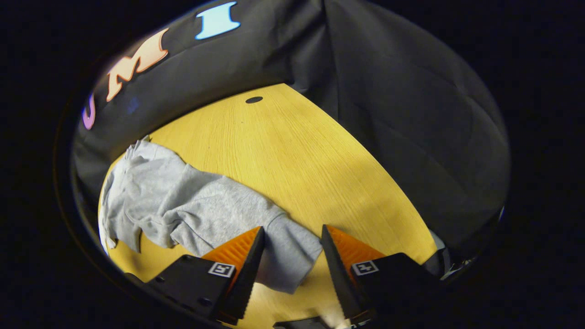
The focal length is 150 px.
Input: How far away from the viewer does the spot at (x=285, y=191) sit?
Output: 18.3 centimetres
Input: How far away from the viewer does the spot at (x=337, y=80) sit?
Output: 53.6 centimetres
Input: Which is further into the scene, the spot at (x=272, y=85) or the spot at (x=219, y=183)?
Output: the spot at (x=272, y=85)
